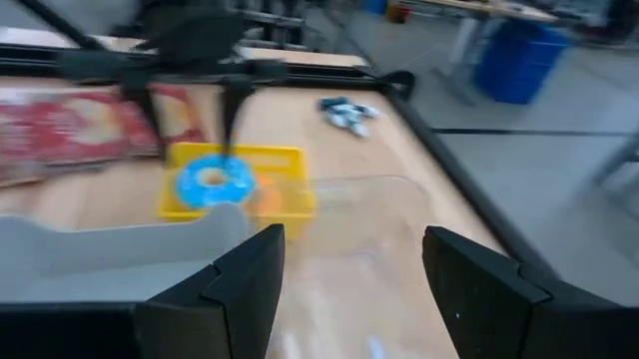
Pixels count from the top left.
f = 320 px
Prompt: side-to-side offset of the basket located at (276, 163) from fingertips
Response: 0.067 m left.

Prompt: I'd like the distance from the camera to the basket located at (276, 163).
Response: 0.398 m.

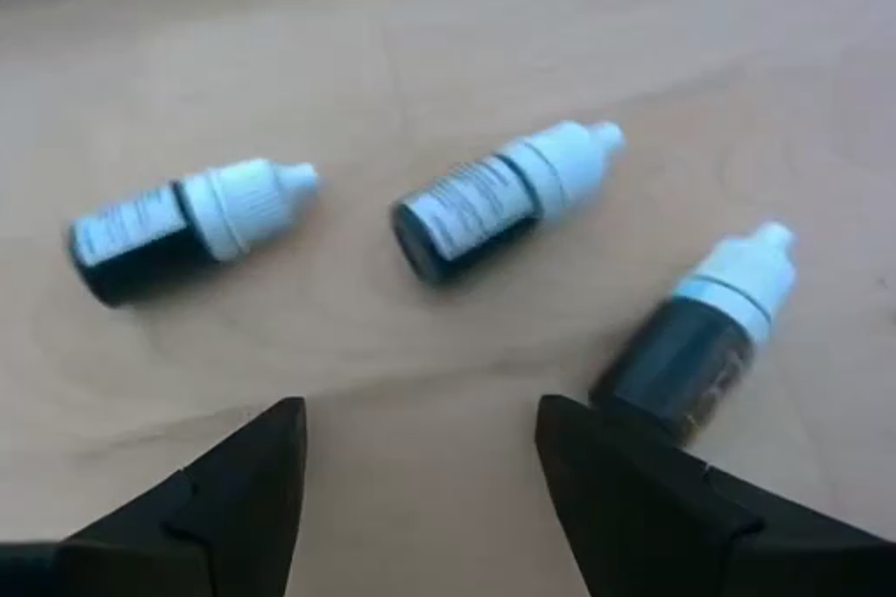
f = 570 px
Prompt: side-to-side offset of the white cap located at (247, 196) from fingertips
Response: 0.034 m left.

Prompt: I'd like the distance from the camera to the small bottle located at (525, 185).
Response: 0.110 m.

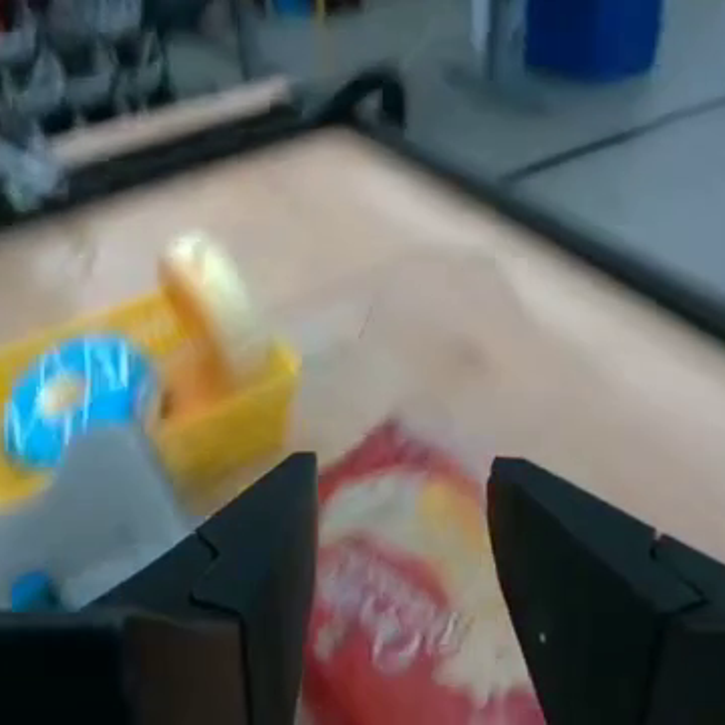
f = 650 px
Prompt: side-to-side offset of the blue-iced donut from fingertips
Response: 0.134 m left.

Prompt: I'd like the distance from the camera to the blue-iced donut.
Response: 0.317 m.

